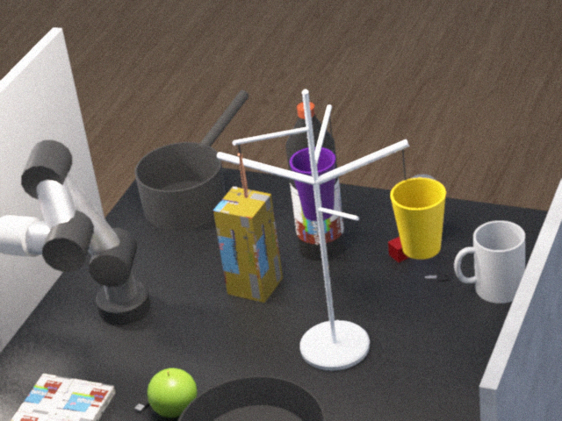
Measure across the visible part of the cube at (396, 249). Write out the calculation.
Actual size ~ 4.0 cm
Endpoints: (392, 240), (401, 260)
Size in the image = sqrt((401 - 392)**2 + (260 - 240)**2) = 22 px
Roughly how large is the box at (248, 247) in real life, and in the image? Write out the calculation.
Actual size ~ 20.7 cm
Endpoints: (240, 188), (256, 300)
Size in the image = sqrt((256 - 240)**2 + (300 - 188)**2) = 113 px
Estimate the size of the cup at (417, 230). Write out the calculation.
Actual size ~ 12.8 cm
Endpoints: (417, 178), (417, 259)
Size in the image = 259 - 178 = 81 px
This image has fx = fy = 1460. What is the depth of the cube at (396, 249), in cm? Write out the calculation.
Distance = focal length * actual size / size in the image = 1460 * 4.0 / 22 = 265.5 cm
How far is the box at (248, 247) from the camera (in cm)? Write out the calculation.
Distance = focal length * actual size / size in the image = 1460 * 20.7 / 113 = 267.5 cm
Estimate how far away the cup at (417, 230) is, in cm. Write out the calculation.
Distance = focal length * actual size / size in the image = 1460 * 12.8 / 81 = 230.7 cm
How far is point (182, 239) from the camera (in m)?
2.812
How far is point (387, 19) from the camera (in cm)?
513.5
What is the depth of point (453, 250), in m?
2.691
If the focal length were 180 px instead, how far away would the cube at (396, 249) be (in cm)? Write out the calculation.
Distance = focal length * actual size / size in the image = 180 * 4.0 / 22 = 32.7 cm
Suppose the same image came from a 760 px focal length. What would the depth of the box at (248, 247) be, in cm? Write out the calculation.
Distance = focal length * actual size / size in the image = 760 * 20.7 / 113 = 139.2 cm
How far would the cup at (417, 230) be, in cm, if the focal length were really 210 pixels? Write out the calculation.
Distance = focal length * actual size / size in the image = 210 * 12.8 / 81 = 33.2 cm
